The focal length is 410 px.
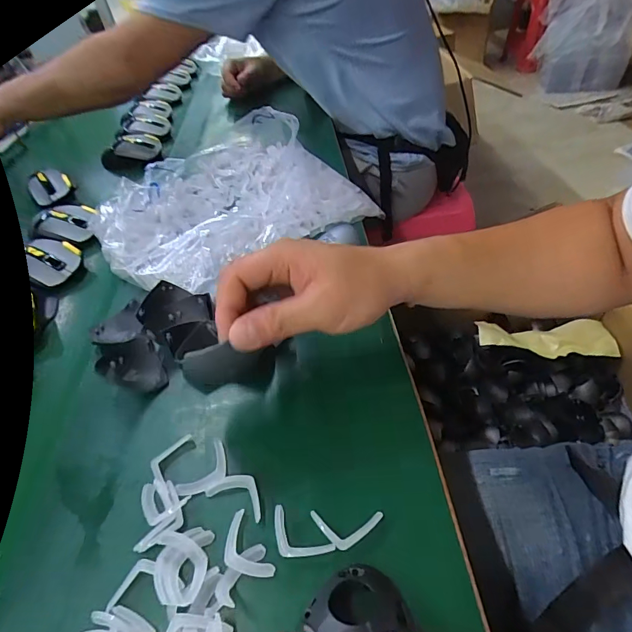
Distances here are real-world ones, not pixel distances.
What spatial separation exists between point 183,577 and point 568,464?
35.7 cm

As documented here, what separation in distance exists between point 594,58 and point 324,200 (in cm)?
221.6

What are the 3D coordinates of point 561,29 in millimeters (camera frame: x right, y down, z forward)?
(1164, -1358, 1951)

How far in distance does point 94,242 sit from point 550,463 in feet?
1.967

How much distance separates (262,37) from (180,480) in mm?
698

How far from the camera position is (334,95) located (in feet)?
2.482

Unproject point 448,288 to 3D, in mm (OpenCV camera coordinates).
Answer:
(108, -23, 337)

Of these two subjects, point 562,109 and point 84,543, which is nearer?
point 84,543

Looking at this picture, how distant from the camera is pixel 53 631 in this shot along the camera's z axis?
24.8 cm

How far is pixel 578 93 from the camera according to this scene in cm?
209.5

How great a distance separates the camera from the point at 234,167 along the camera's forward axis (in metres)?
0.627

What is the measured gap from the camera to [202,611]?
0.245 m

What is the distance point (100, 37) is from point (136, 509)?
64.1 centimetres

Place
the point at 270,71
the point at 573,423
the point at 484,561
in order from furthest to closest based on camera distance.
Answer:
1. the point at 270,71
2. the point at 573,423
3. the point at 484,561

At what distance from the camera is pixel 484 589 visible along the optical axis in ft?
1.220

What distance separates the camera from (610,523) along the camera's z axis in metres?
0.347

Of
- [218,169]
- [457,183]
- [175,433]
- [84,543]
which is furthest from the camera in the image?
[457,183]

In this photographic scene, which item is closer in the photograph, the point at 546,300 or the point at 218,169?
the point at 546,300

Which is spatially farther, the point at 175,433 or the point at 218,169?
the point at 218,169

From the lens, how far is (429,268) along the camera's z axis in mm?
320

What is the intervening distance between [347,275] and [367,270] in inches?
0.65

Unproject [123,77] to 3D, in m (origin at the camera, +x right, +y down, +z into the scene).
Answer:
(-0.309, -0.383, 0.661)

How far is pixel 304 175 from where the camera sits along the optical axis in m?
0.573
